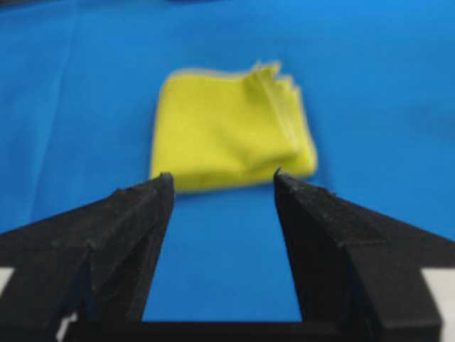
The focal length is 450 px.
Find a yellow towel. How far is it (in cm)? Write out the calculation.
Location: (227, 128)
Edges: (153, 134), (306, 122)
Apparent size = sqrt((306 - 153)**2 + (134 - 122)**2) = 153 px
Real size ~ 15.2 cm
Distance = focal length * real size / apparent size = 450 * 15.2 / 153 = 44.7 cm
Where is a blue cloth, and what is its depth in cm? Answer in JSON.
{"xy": [370, 85], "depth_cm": 47.9}
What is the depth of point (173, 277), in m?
0.366
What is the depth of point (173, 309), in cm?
35.0
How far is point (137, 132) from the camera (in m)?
0.475
